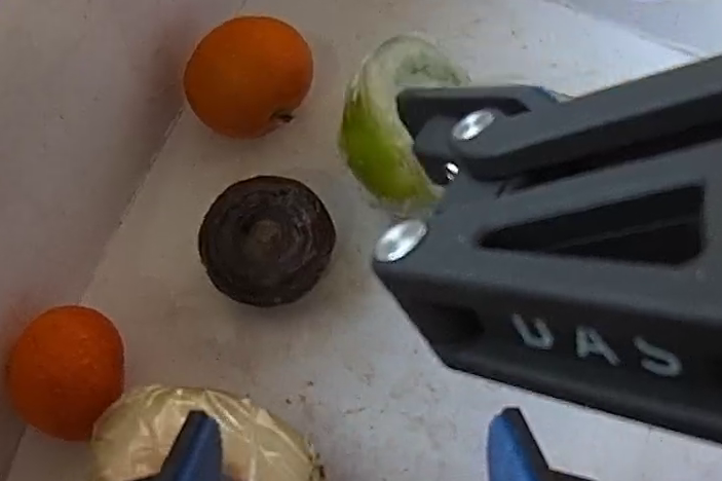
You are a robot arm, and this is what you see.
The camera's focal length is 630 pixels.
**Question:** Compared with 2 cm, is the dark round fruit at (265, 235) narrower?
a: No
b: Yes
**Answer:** a

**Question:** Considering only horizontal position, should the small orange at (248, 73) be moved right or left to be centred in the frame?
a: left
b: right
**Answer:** b

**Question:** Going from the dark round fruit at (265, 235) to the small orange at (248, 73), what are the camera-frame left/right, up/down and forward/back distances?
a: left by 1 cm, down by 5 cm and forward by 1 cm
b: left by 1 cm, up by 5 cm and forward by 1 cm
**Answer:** b

